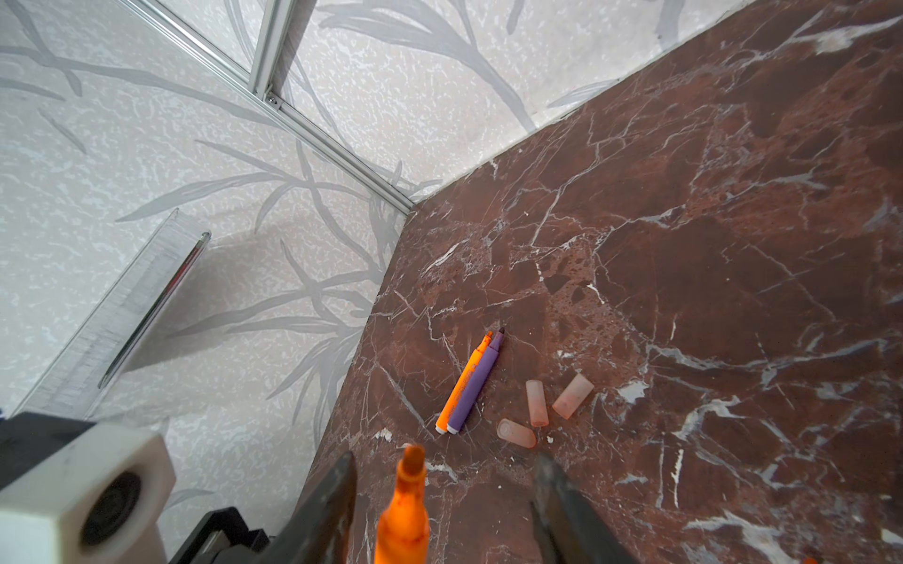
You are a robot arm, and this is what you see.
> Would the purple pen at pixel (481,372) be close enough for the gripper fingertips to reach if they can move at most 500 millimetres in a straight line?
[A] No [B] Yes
[B]
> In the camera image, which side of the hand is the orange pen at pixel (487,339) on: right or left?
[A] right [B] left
[A]
